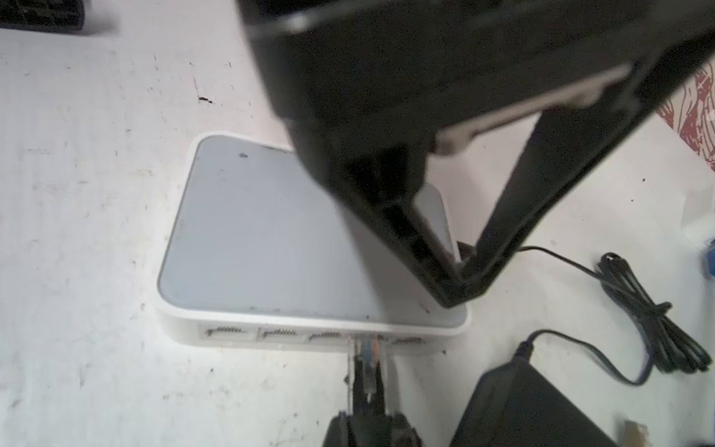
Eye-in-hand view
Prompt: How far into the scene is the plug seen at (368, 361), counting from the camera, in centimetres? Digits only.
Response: 10.2

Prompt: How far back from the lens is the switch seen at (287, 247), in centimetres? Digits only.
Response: 11.0

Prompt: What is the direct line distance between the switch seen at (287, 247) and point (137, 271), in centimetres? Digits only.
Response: 5.1

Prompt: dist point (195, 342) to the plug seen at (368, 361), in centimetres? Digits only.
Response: 5.5

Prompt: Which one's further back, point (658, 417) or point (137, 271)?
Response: point (658, 417)

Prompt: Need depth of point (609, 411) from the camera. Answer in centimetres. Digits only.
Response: 14.0

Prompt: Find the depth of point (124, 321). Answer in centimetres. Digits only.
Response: 10.4

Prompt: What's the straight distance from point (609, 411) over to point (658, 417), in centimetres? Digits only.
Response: 3.0

